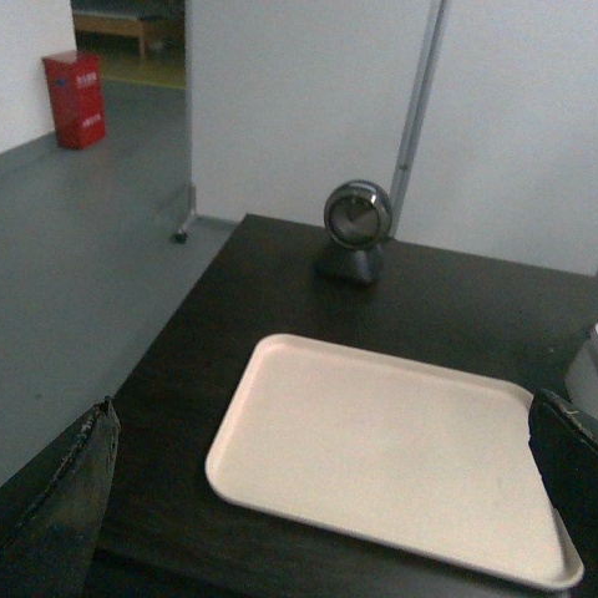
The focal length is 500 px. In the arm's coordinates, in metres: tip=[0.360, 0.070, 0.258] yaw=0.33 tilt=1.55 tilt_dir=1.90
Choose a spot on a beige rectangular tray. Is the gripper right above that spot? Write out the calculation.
Beige rectangular tray: at (389, 456)
Spot straight below the gripper: below the image
Error right in the image ≈ 0.122 m
Error up in the image ≈ 0.242 m
Image right, in the arm's axes = (cos(yaw), sin(yaw)) = (cos(0.33), sin(0.33)) = (0.946, 0.324)
Image up, in the arm's axes = (-sin(yaw), cos(yaw)) = (-0.324, 0.946)
Move = error right × image right + error up × image up = 0.122 × (0.946, 0.324) + 0.242 × (-0.324, 0.946) = (0.037, 0.268) m
Target = tip + move = (0.360, 0.070) + (0.037, 0.268) = (0.397, 0.338) m
Length of the move = √(0.037² + 0.268²) = 0.271 m
Lined up (within 0.02 m)? 0.271 ≥ 0.02, so no
